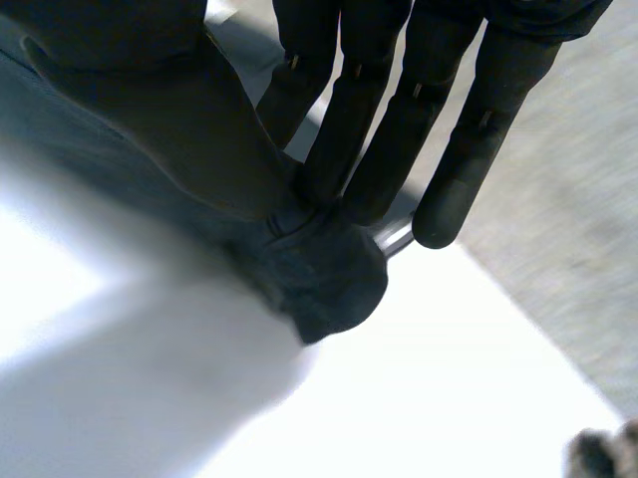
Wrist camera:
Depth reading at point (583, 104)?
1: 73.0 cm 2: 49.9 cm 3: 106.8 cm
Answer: 2
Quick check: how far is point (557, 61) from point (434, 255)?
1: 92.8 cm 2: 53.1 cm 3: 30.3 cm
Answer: 3
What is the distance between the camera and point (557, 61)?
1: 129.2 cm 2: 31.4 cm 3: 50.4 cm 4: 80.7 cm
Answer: 3
